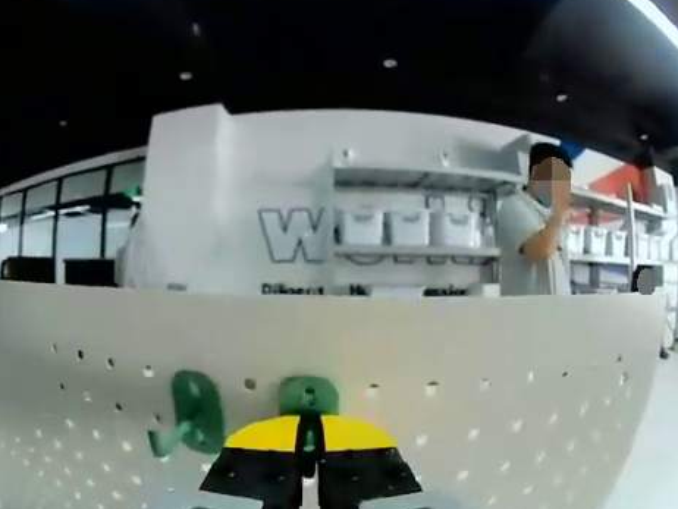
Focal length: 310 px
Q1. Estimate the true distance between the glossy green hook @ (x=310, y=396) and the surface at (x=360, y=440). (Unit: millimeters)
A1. 37 mm.

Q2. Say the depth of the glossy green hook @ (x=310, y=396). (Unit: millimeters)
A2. 115 mm.

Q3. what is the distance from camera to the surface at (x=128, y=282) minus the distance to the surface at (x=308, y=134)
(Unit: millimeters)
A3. -560 mm.

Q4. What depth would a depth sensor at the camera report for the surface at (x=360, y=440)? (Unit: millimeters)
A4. 83 mm.

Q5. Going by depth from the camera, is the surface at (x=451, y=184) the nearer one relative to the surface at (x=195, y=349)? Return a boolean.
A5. False

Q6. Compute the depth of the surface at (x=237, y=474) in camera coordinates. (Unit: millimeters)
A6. 60 mm.

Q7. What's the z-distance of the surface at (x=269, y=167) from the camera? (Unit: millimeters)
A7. 2623 mm.

